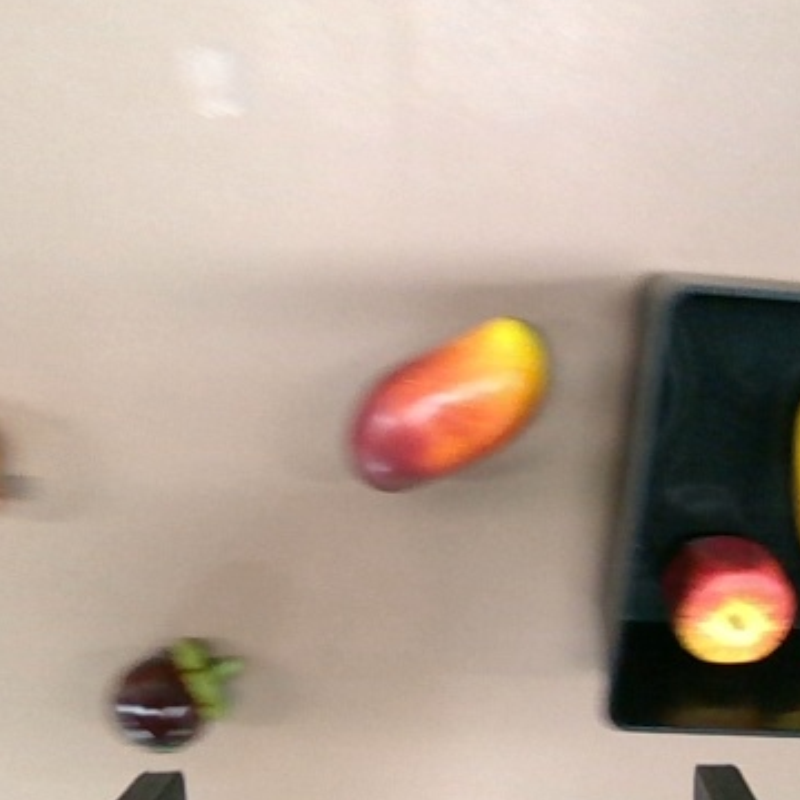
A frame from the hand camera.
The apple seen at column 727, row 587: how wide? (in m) About 0.068 meters.
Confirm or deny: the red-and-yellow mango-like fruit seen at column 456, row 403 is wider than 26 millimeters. Yep.
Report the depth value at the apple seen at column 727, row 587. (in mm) 478 millimeters from the camera.
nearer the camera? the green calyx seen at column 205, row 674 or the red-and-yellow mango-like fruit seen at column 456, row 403 The red-and-yellow mango-like fruit is closest.
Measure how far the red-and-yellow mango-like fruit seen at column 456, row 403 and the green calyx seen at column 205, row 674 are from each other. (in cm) About 24.5 centimeters apart.
